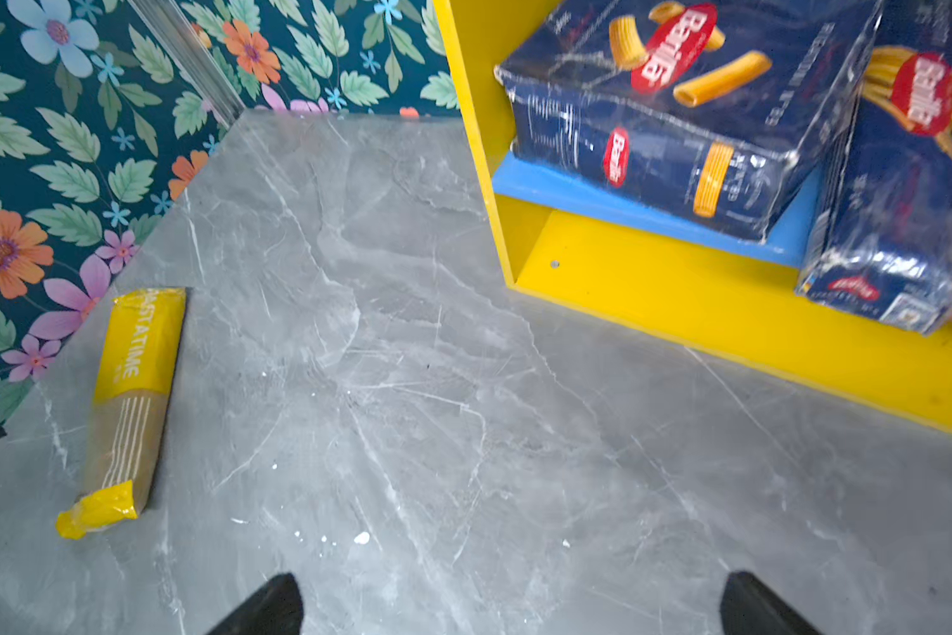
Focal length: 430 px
Compared to the narrow dark blue Barilla carton at pixel x=681, y=91, is the yellow-ended bag at pixel x=145, y=319 more to the left or to the right in this photo? Answer in JSON.

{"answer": "left"}

Check this for me: is the yellow-ended bag at pixel x=145, y=319 narrower than 45 millimetres? Answer in JSON.

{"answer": false}

Which is it for the yellow-ended bag at pixel x=145, y=319 to reach the narrow dark blue Barilla carton at pixel x=681, y=91: farther from the camera, or closer to it? Answer in JSON.

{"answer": "closer"}

In the image, to move the narrow dark blue Barilla carton at pixel x=681, y=91 to the yellow-ended bag at pixel x=145, y=319, is the direction down or up? Answer in JSON.

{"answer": "down"}

